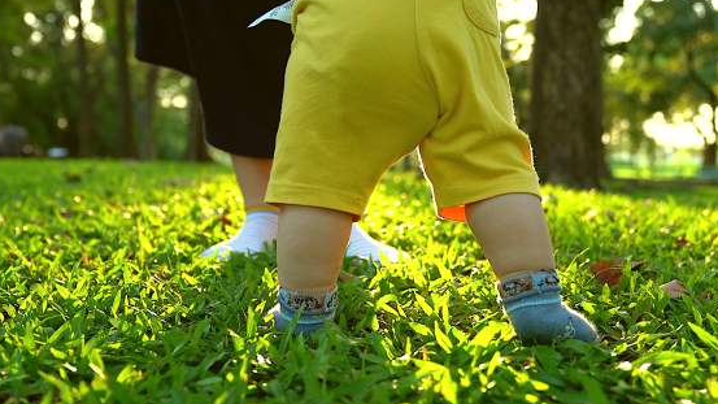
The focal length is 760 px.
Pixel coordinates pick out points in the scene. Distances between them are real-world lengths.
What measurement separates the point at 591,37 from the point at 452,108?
6.87 metres

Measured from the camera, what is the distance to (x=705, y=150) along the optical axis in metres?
35.5

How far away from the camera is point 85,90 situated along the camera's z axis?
65.7 ft

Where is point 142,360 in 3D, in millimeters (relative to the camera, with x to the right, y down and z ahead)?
(-464, 340, 1638)

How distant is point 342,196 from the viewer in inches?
64.2

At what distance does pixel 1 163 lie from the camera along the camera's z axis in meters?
10.2

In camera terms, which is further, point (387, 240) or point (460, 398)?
point (387, 240)

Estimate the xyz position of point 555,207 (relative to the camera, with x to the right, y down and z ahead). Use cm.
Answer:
(111, 3, 423)

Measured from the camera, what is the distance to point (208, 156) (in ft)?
50.0

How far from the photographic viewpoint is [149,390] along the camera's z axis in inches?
57.3

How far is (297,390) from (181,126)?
43507 mm

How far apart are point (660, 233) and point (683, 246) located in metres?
0.33

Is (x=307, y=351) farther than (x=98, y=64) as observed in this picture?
No

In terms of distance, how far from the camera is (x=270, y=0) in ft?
8.37

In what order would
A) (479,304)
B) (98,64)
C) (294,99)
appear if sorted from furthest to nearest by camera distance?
1. (98,64)
2. (479,304)
3. (294,99)

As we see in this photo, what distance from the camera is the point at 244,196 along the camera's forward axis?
2900 millimetres

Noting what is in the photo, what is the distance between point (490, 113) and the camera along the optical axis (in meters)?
1.63

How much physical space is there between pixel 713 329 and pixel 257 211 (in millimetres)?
1664

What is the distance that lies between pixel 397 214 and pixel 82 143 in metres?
18.0

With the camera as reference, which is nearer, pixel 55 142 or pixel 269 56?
pixel 269 56

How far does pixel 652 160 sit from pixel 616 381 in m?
54.5

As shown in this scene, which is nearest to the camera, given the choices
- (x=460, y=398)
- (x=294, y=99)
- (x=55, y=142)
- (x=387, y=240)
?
(x=460, y=398)

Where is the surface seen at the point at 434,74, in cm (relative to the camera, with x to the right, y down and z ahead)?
(16, -27, 161)
